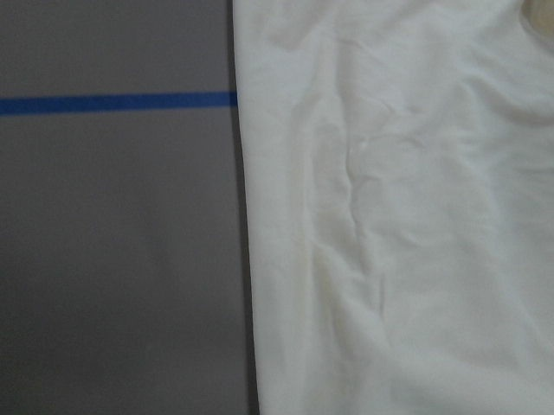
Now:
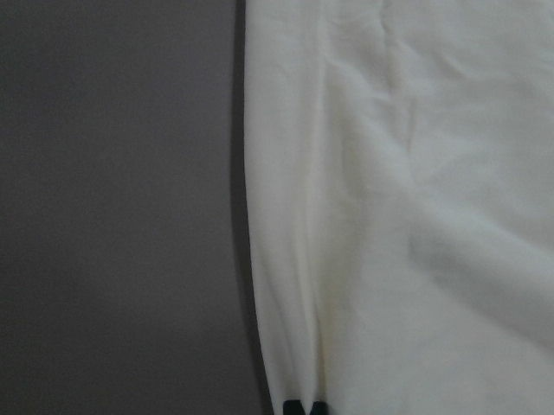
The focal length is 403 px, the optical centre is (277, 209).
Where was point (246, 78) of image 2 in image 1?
[253, 272]
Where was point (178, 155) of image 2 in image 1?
[209, 345]
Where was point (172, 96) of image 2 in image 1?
[199, 298]
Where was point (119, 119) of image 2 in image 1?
[161, 325]
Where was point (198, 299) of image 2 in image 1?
out of view
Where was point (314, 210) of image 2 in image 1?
[317, 375]
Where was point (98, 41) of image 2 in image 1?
[139, 265]
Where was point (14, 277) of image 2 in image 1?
out of view
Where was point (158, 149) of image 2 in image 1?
[193, 344]
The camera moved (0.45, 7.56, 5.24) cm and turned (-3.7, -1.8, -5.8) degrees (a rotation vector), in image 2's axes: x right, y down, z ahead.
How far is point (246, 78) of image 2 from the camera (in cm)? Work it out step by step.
Match in image 1: (253, 272)
Lens distortion: small
With the camera's turn undone = (253, 272) rotated by (3.7, 1.8, 5.8) degrees = (261, 243)
Parallax in y = 243 - 78 = 165 px
Pixels from centre = 243 - 209 = 34 px
Depth = (focal length * move down - pixels from centre * move ahead) / parallax = (403 * 7.56 - 34 * 5.24) / 165 = (3046.68 - 178.16) / 165 = 2868.52 / 165 = 17.4 cm
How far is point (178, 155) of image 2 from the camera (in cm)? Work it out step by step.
Match in image 1: (209, 345)
Lens distortion: small
With the camera's turn undone = (209, 345) rotated by (3.7, 1.8, 5.8) degrees = (211, 309)
Parallax in y = 309 - 155 = 154 px
Pixels from centre = 309 - 209 = 100 px
Depth = (focal length * move down - pixels from centre * move ahead) / parallax = (403 * 7.56 - 100 * 5.24) / 154 = (3046.68 - 524) / 154 = 2522.68 / 154 = 16.4 cm
